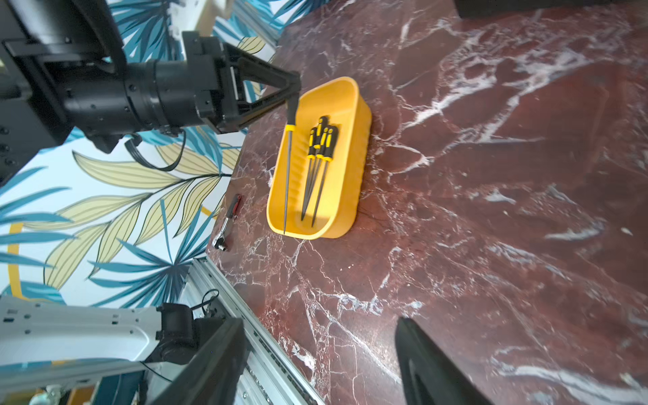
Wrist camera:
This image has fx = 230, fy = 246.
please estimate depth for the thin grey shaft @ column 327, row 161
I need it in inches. The depth is 17 inches.
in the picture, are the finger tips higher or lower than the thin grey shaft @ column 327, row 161 In the picture, the finger tips appear lower than the thin grey shaft @ column 327, row 161.
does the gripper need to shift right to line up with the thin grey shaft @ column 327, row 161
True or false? True.
